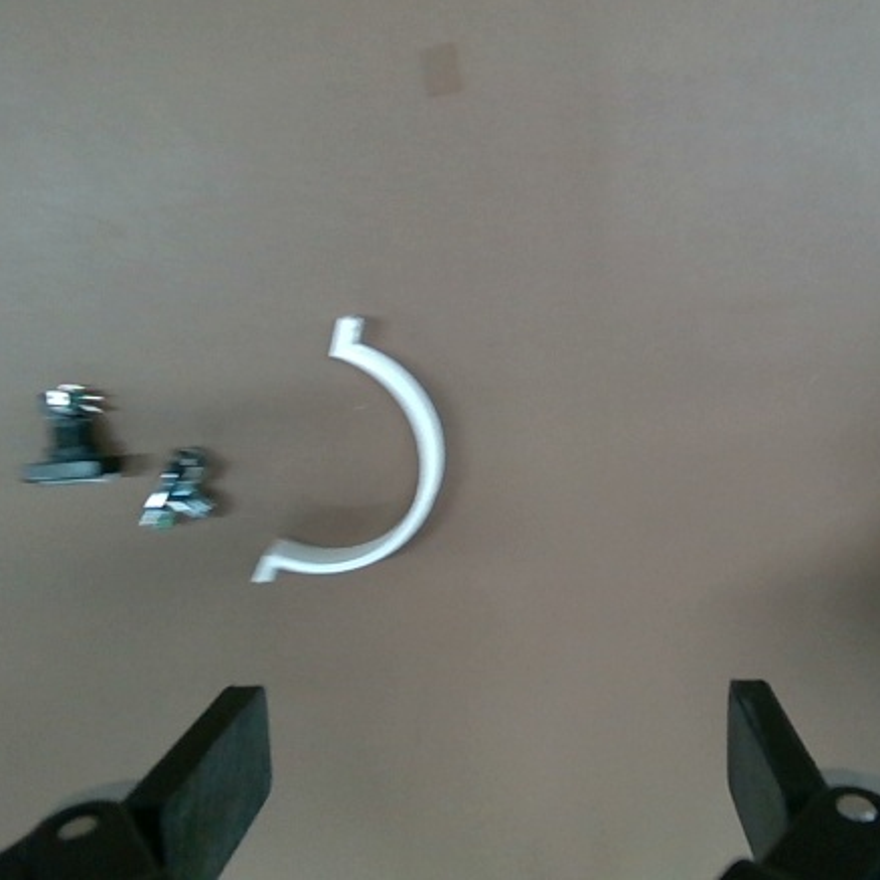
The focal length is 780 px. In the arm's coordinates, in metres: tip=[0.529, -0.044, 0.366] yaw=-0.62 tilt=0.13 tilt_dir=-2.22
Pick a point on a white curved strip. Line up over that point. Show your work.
White curved strip: pixel (288, 556)
Spot straight below the gripper: (538, 376)
Error right in the picture ~ -0.177 m
Error up in the picture ~ -0.119 m
Picture right, in the arm's axes = (cos(yaw), sin(yaw)) = (cos(-0.62), sin(-0.62)) = (0.814, -0.581)
Picture up, in the arm's axes = (-sin(yaw), cos(yaw)) = (0.581, 0.814)
Move = error right * picture right + error up * picture up = -0.177 * (0.814, -0.581) + (-0.119) * (0.581, 0.814) = (-0.213, 0.006) m
New position = tip + move = (0.529, -0.044) + (-0.213, 0.006) = (0.316, -0.038) m
Distance to move = sqrt((-0.213)**2 + 0.006**2) = 0.213 m
Already lined up (within 0.02 m)? 0.213 >= 0.02, so no
